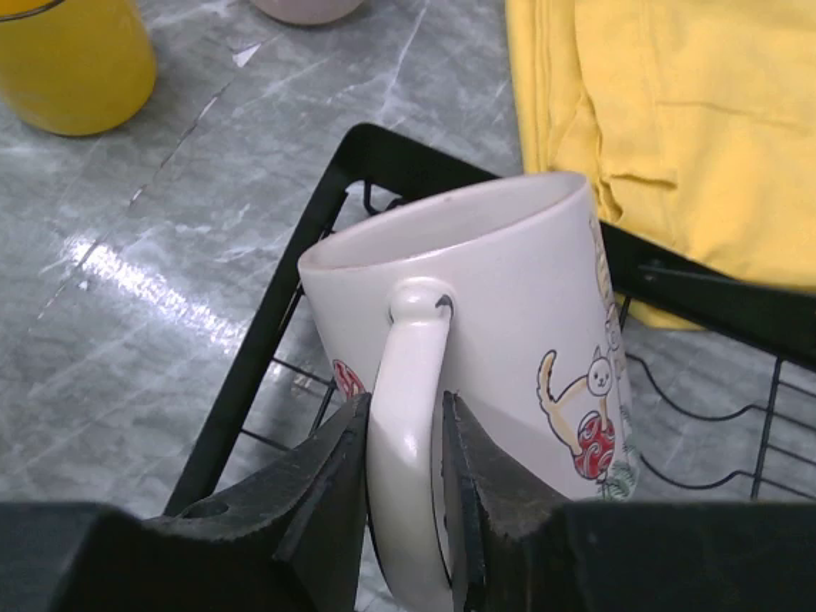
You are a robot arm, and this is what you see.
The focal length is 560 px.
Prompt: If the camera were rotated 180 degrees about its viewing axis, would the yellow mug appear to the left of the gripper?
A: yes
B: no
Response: B: no

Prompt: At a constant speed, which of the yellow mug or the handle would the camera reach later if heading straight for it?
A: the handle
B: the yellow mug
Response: B: the yellow mug

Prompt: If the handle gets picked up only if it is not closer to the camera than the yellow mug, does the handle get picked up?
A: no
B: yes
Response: A: no

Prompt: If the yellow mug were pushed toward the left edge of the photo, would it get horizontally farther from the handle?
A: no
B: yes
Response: B: yes

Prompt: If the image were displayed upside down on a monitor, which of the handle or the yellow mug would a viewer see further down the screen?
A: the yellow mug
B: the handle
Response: A: the yellow mug

